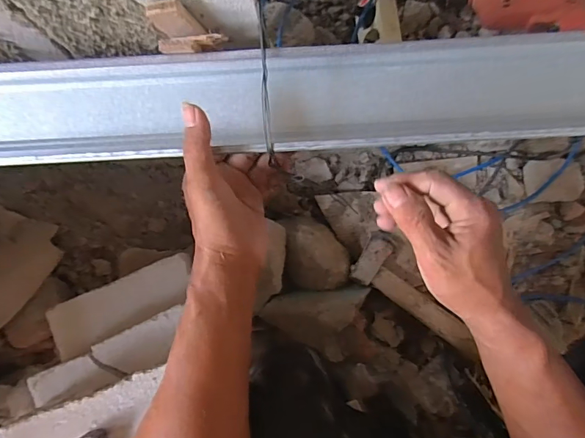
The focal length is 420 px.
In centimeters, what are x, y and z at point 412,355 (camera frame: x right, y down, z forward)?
(19.1, 21.8, 65.1)

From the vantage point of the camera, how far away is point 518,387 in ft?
0.956

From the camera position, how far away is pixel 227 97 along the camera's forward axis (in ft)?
1.172

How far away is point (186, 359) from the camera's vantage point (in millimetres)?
292

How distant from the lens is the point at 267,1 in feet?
2.259

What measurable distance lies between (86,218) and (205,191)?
44.5 cm

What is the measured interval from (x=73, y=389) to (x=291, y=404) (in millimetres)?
300

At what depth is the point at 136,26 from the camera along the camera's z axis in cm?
32.8

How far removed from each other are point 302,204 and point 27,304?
43.2 centimetres

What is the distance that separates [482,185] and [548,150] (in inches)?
4.33

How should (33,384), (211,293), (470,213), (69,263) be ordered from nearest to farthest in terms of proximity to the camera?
(470,213) → (211,293) → (33,384) → (69,263)

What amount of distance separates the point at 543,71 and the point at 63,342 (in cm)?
64.2

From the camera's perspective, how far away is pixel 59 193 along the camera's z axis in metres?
0.670

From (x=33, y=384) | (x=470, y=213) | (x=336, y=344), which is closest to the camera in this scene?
(x=470, y=213)

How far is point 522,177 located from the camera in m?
0.676

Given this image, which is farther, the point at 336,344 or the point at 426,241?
the point at 336,344

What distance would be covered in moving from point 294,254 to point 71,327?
323 mm

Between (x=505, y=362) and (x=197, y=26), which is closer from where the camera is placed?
(x=505, y=362)

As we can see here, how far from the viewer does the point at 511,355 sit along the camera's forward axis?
28.7cm

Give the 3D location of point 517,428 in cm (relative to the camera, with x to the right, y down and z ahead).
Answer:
(17.1, 15.9, 30.2)

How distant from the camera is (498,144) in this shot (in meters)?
0.661

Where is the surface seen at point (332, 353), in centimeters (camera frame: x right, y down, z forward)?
(6.0, 19.9, 61.0)

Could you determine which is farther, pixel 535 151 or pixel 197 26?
pixel 535 151
